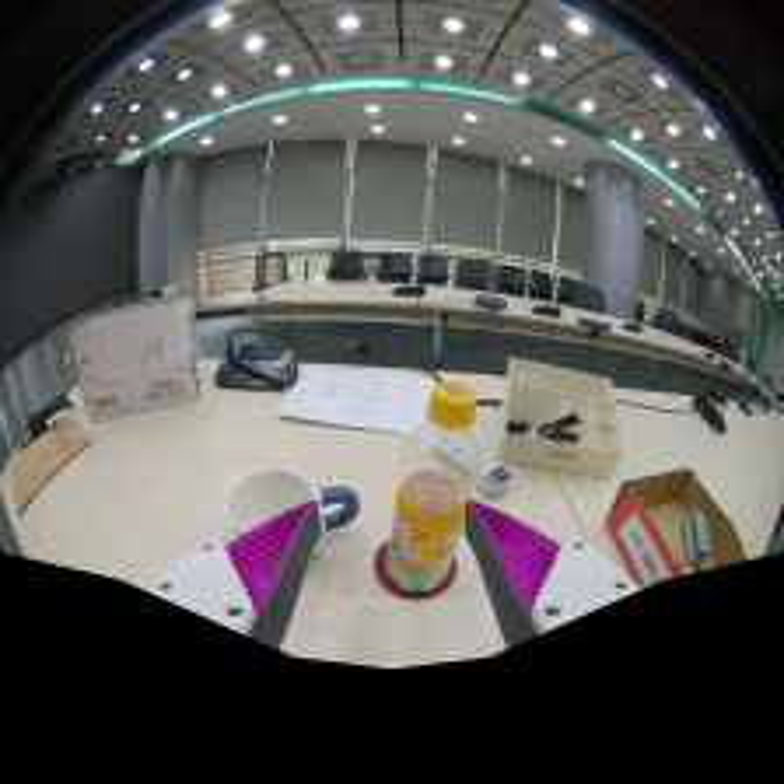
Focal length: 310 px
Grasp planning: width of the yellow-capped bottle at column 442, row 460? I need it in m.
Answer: It measures about 0.046 m.
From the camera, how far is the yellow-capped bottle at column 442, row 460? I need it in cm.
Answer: The yellow-capped bottle at column 442, row 460 sits about 18.6 cm away.
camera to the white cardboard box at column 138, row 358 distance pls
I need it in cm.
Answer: Around 45.5 cm.
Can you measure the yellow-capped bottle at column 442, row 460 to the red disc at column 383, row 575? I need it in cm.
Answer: Best guess: 18.0 cm.
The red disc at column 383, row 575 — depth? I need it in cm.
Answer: Looks like 27.8 cm.
